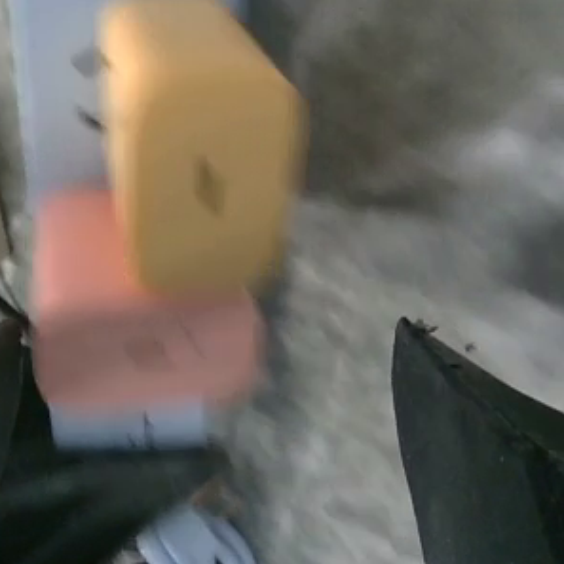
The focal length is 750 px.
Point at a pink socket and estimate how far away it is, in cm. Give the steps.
Position in the image: (120, 346)
Opposite edges: (33, 301), (253, 301)
Size in the image = 253 - 33 = 220 px
True size ≈ 4.0 cm
Distance from the camera = focal length × true size / size in the image = 750 × 4.0 / 220 = 13.6 cm
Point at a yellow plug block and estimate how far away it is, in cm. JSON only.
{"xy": [204, 118], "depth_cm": 11.2}
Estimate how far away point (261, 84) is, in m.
0.11
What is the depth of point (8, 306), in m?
0.37
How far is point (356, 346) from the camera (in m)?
0.20
